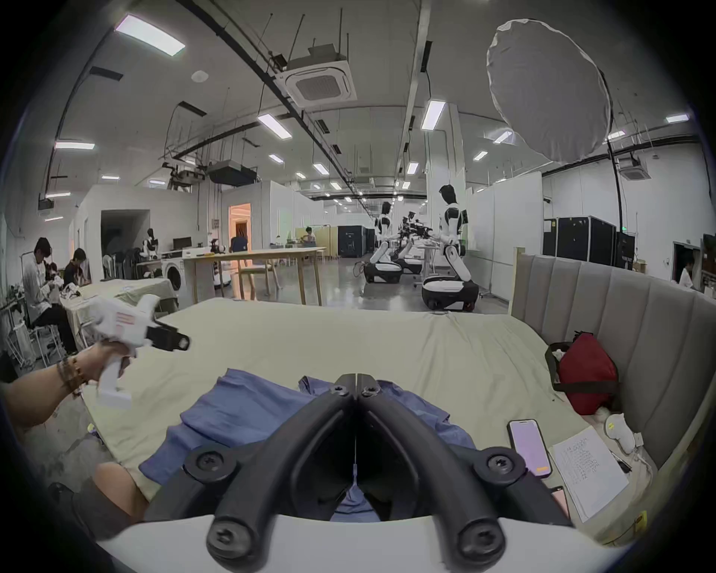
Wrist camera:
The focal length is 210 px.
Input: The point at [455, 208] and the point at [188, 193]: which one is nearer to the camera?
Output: The point at [455, 208] is closer to the camera.
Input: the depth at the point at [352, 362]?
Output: About 0.64 meters.
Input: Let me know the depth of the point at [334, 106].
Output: The camera is 4.96 meters from the point at [334, 106].
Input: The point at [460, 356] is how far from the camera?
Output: About 0.64 meters.
